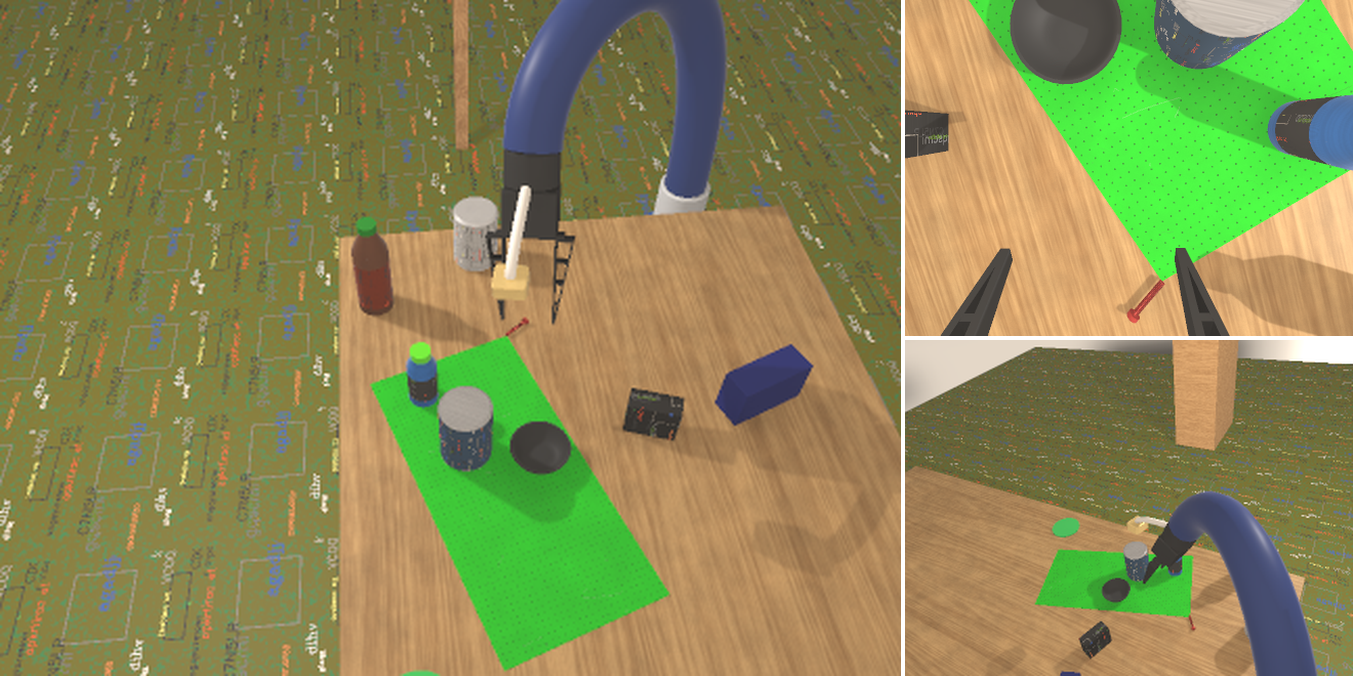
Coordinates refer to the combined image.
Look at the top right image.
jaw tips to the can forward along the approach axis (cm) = 7.3
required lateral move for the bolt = right
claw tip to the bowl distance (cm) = 19.9
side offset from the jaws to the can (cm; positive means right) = 6.0
